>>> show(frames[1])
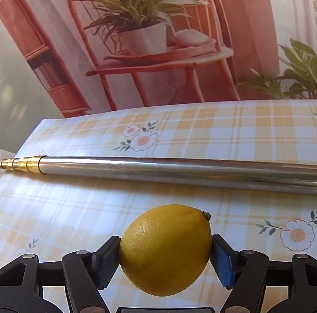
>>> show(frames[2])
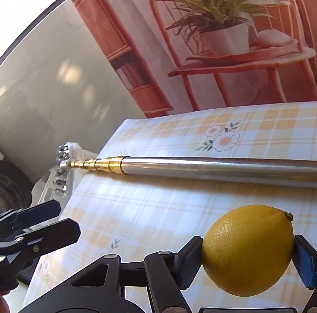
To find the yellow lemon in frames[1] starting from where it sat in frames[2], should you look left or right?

left

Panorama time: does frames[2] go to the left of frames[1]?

yes

